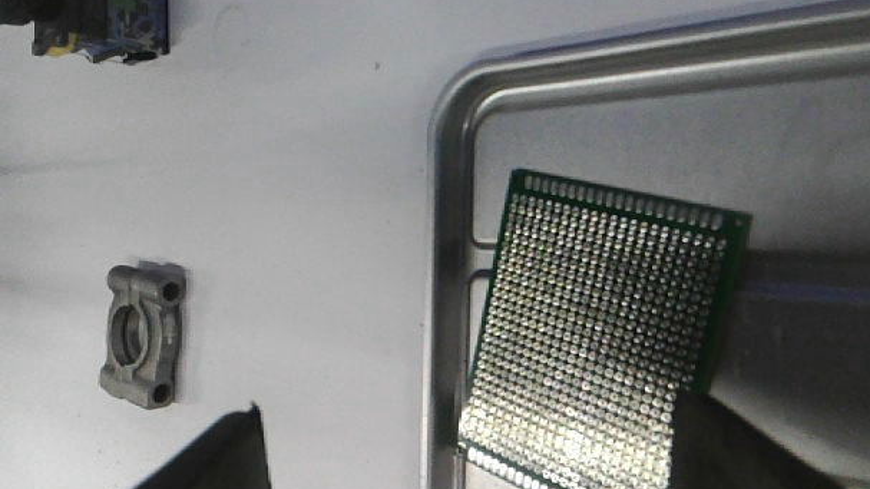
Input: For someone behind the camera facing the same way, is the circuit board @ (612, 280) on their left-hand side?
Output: no
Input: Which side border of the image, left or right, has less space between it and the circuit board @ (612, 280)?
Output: right
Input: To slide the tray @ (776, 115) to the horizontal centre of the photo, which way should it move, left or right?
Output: left
